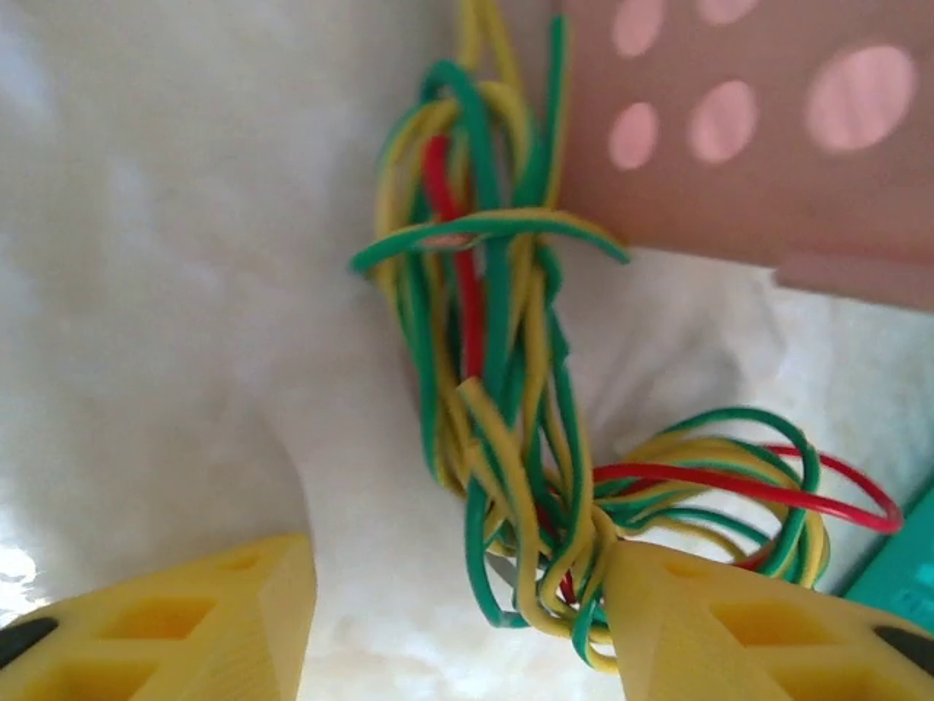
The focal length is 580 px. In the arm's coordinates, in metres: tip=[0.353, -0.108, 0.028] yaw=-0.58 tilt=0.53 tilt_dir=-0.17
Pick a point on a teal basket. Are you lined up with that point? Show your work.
Teal basket: pixel (893, 583)
Spot straight below the gripper: (422, 520)
Gap right in the image ≈ 0.157 m
Gap up in the image ≈ -0.060 m
Image right, in the arm's axes = (cos(yaw), sin(yaw)) = (cos(-0.58), sin(-0.58)) = (0.836, -0.548)
Image up, in the arm's axes = (-sin(yaw), cos(yaw)) = (0.548, 0.836)
Move = gap right * image right + gap up * image up = 0.157 * (0.836, -0.548) + (-0.060) * (0.548, 0.836) = (0.098, -0.136) m
Goal = tip + move = (0.353, -0.108) + (0.098, -0.136) = (0.451, -0.244) m
Distance to move = sqrt(0.098^2 + (-0.136)^2) = 0.168 m
Lined up (within 0.02 m)? 0.168 >= 0.02, so no
